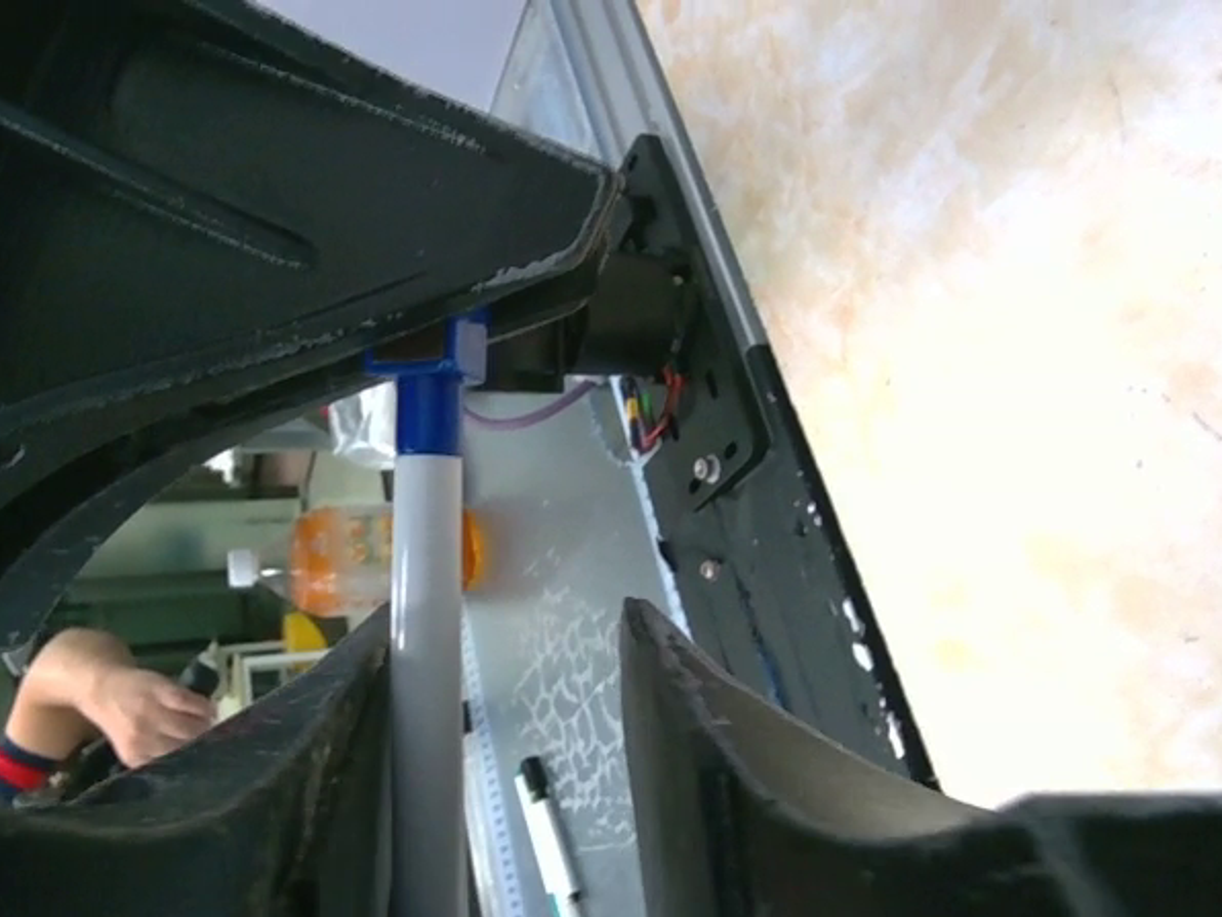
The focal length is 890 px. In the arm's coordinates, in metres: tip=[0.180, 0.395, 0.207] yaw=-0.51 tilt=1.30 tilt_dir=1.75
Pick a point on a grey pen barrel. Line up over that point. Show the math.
Grey pen barrel: pixel (425, 597)
Going straight down, the gripper lands at: (518, 620)
Gap right in the image ≈ 0.019 m, after correcting for the viewing angle (in raw pixels, the point is left of the landing spot)
Gap up in the image ≈ 0.007 m
Image right, in the arm's axes = (cos(yaw), sin(yaw)) = (cos(-0.51), sin(-0.51)) = (0.873, -0.488)
Image up, in the arm's axes = (-sin(yaw), cos(yaw)) = (0.488, 0.873)
Move = gap right × image right + gap up × image up = 0.019 × (0.873, -0.488) + 0.007 × (0.488, 0.873) = (0.020, -0.003) m
New position = tip + move = (0.180, 0.395) + (0.020, -0.003) = (0.200, 0.392) m
Length of the move = √(0.020² + (-0.003)²) = 0.02022 m
Lined up before moving (within 0.02 m)? 0.02022 ≥ 0.02, so no
